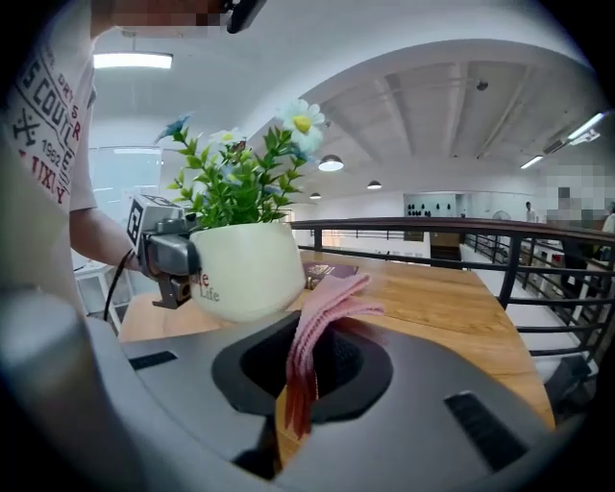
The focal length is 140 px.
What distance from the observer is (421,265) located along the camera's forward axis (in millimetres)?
596

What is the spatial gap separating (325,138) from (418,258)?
4158mm

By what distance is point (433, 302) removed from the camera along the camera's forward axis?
1.033 feet

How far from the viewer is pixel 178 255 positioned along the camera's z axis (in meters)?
0.10

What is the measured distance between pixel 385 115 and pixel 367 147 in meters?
1.40

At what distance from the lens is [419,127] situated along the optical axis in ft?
8.51

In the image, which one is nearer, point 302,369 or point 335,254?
point 302,369

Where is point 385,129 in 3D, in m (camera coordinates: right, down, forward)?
(2.027, -2.951, 2.991)

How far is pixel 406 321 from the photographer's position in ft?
0.88

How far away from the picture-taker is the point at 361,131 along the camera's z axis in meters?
3.20

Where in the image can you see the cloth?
[323,317]

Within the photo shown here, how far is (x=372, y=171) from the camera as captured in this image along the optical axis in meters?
5.04

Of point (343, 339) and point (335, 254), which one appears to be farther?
point (335, 254)

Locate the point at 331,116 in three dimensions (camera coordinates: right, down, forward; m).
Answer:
(0.519, -2.865, 2.717)

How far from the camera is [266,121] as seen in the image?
1.29 meters

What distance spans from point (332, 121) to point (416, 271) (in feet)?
12.48

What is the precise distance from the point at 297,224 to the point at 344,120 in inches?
130.46

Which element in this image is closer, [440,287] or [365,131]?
[440,287]
